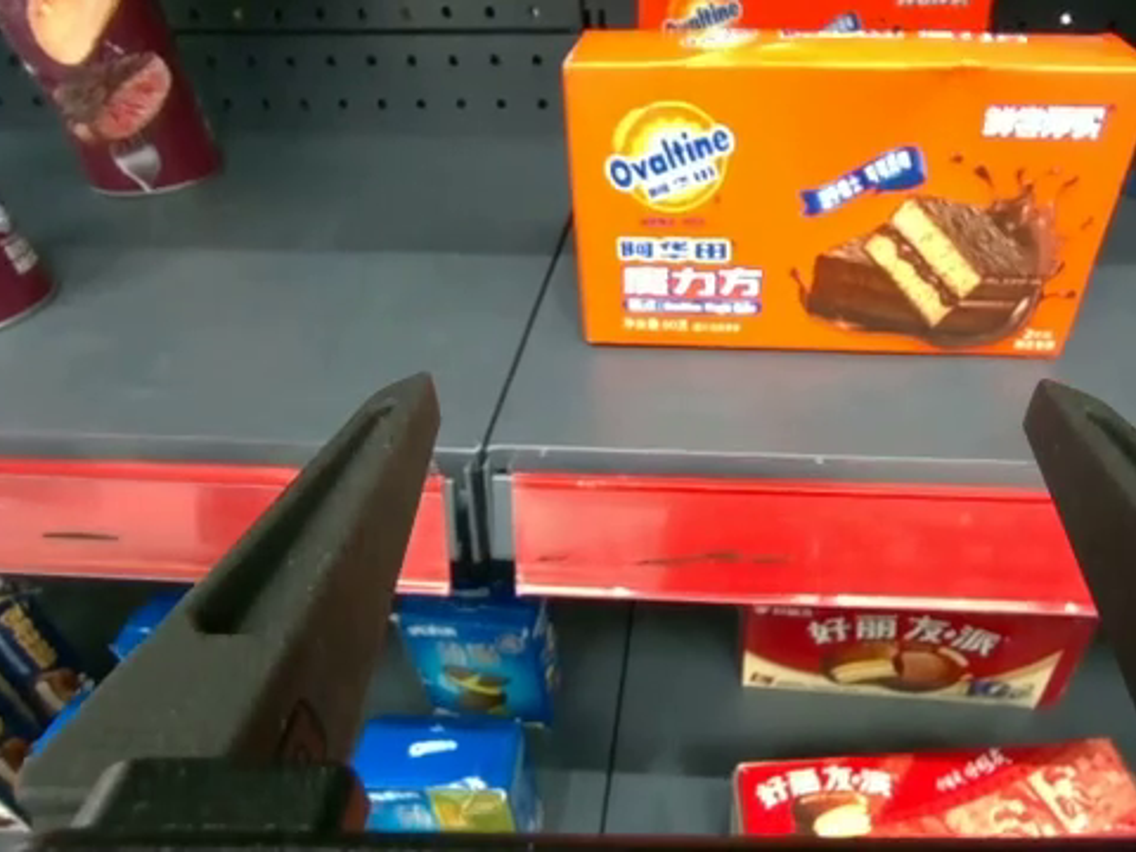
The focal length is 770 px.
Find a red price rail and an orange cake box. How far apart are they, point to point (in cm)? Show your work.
Red price rail: at (730, 476), depth ≈ 24.8 cm
Orange cake box: at (846, 188), depth ≈ 25.0 cm
Offset in the image plane ≈ 10.1 cm
Depth offset = 25.0 − 24.8 = 0.2 cm
Straight-line distance = √(offset in the image plane² + depth offset²) = √(10.1² + 0.2²) = 10.1 cm
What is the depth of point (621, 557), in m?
0.258
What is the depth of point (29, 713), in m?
0.560
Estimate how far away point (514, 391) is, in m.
0.274
